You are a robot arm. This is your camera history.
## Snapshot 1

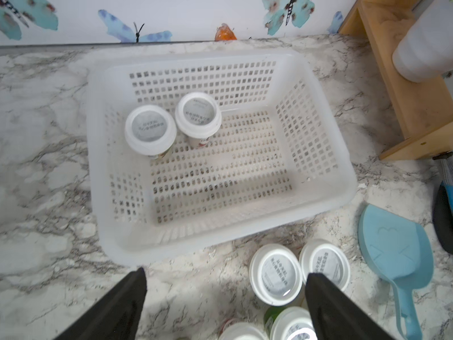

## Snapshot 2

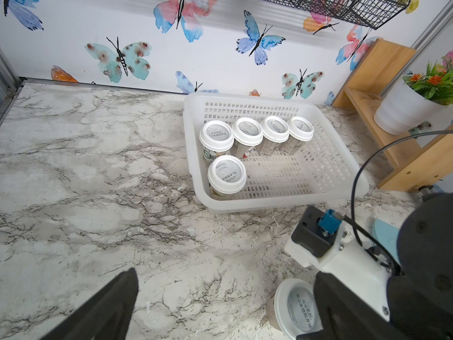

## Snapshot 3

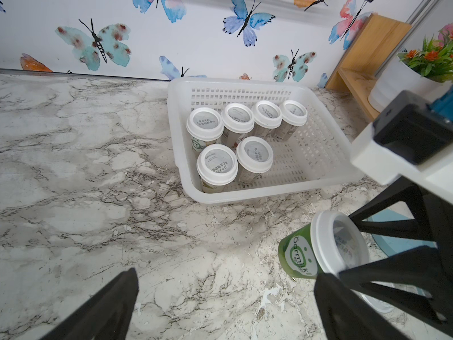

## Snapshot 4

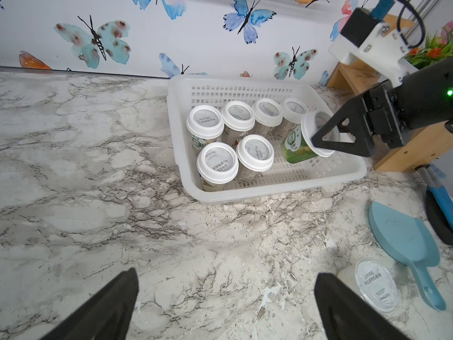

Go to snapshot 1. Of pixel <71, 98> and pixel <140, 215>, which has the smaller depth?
pixel <140, 215>
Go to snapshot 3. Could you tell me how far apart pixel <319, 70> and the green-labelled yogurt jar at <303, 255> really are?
68.1 cm
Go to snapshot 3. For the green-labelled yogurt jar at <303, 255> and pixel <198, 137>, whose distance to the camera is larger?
pixel <198, 137>
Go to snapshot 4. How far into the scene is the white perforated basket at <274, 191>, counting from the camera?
28.2 cm
